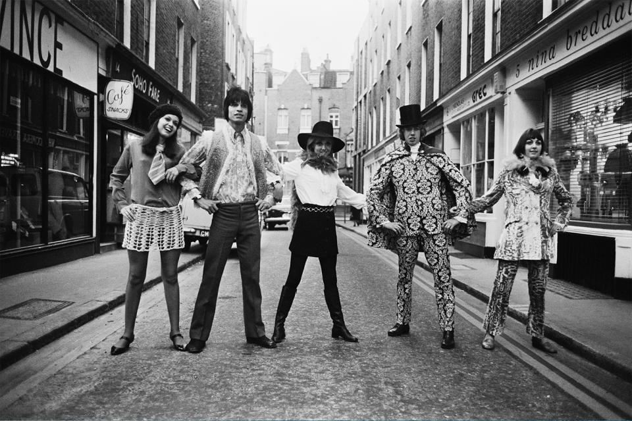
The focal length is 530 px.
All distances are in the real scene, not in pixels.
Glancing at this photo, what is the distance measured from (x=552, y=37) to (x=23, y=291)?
8955mm

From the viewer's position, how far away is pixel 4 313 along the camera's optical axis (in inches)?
211

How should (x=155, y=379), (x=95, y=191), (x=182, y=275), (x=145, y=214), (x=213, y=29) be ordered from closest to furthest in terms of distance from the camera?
(x=155, y=379), (x=145, y=214), (x=182, y=275), (x=95, y=191), (x=213, y=29)

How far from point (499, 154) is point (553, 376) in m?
8.66

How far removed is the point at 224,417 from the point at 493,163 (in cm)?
1073

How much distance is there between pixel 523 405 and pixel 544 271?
164 cm

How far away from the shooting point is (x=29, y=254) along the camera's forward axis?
8.41 meters

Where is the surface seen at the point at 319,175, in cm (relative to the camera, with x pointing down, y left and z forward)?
(-30, -3, 462)

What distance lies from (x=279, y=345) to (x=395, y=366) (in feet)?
3.48

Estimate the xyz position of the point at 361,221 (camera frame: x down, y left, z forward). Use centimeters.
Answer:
(61, -255, 3023)

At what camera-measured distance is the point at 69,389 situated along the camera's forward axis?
3477 millimetres

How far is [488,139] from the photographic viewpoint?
12719 millimetres

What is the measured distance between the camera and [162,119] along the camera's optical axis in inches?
173

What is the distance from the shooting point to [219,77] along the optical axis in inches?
987

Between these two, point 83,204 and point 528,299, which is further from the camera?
point 83,204

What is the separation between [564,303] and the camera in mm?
6520

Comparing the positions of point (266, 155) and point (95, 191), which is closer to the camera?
point (266, 155)

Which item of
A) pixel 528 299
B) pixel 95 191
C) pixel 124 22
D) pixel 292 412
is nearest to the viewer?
pixel 292 412

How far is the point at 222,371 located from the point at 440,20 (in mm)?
15928

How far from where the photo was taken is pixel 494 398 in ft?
11.1

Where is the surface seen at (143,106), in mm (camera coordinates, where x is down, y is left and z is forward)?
(-2879, 4769, 14758)

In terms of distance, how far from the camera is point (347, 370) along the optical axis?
12.9ft

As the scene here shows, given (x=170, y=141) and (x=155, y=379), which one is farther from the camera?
(x=170, y=141)
